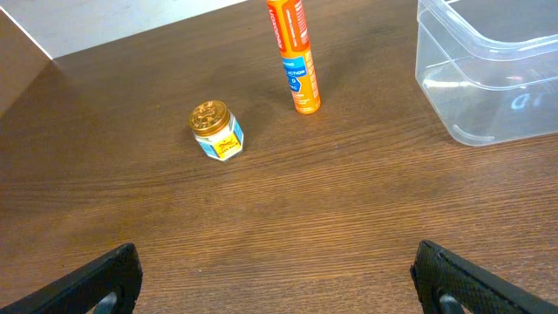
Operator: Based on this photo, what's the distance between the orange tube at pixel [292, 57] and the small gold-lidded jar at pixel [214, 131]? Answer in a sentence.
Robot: They're about 3.8 inches apart.
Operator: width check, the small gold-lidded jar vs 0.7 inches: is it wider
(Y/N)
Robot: Y
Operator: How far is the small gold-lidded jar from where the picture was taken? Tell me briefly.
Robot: Around 10.3 inches.
